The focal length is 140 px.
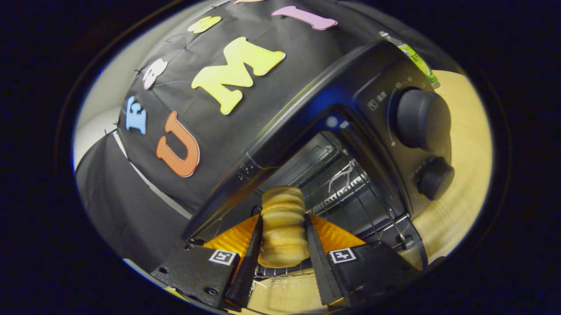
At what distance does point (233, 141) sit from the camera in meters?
0.502

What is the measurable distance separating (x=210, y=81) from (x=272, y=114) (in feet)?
1.085

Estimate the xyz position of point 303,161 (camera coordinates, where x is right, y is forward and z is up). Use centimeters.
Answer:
(4.1, 28.8, 0.4)

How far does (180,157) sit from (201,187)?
7.89 inches

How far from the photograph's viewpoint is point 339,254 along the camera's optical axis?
0.205 feet

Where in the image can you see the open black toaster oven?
[350,131]

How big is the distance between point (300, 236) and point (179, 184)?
0.772 metres

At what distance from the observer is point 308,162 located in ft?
0.941

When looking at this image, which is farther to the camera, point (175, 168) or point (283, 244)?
point (175, 168)

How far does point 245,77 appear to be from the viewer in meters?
0.415

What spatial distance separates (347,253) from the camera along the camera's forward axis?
0.200ft

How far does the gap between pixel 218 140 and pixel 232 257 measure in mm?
527

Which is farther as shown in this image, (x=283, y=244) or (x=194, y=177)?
(x=194, y=177)

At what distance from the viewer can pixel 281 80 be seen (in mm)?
401

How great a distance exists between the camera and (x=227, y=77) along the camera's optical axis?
424 mm

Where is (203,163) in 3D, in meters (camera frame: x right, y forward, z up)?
(-0.347, 0.552, -0.001)

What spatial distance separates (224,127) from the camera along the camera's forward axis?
489 millimetres
